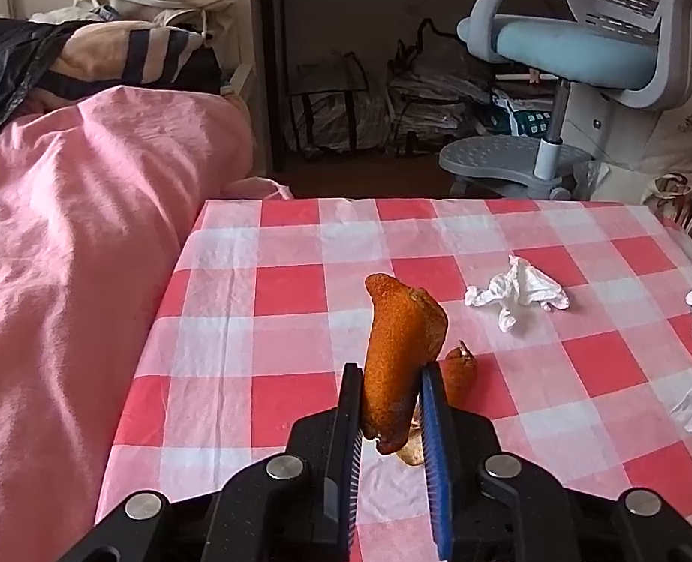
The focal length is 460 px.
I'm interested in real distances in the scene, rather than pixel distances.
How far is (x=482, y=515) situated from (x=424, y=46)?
5.103 ft

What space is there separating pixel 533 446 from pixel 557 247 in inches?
8.31

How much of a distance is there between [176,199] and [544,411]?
377 mm

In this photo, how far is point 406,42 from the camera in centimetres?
143.9

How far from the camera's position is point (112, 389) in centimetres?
28.1

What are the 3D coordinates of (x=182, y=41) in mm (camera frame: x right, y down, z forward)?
(-253, -352, 596)

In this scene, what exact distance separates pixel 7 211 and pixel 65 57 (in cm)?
28.2

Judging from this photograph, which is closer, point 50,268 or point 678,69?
point 50,268

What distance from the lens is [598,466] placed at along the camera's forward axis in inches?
9.38

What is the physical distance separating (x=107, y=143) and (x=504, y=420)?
46.9 centimetres

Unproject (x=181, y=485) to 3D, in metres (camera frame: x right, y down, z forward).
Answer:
(-0.097, 0.118, 0.238)

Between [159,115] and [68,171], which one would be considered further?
[159,115]

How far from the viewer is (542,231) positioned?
413 millimetres

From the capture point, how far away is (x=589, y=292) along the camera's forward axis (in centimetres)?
35.3

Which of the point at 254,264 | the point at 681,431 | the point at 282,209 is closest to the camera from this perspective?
the point at 681,431

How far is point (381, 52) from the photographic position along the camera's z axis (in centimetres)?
147.6

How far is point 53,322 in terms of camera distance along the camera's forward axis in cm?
27.8

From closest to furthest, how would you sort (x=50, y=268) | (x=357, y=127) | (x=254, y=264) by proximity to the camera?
(x=50, y=268), (x=254, y=264), (x=357, y=127)

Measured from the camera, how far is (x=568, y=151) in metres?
1.045

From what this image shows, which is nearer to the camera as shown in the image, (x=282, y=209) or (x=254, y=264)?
(x=254, y=264)

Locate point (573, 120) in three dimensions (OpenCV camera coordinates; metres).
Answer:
(0.626, -0.445, 1.120)

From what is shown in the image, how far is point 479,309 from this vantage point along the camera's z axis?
34.4cm

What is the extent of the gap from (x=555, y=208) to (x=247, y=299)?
31.8 centimetres
